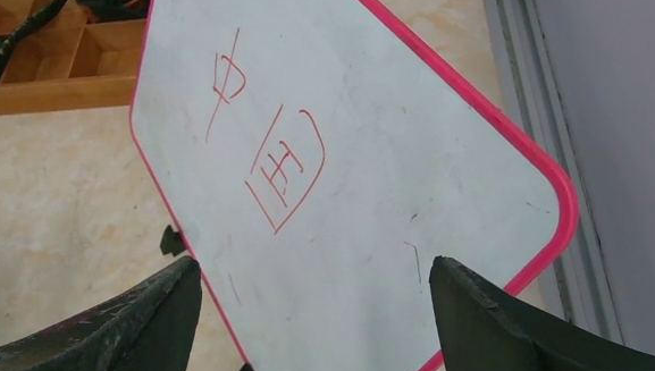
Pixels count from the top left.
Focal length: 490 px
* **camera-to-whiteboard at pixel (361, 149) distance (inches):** 10.8
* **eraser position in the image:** not visible
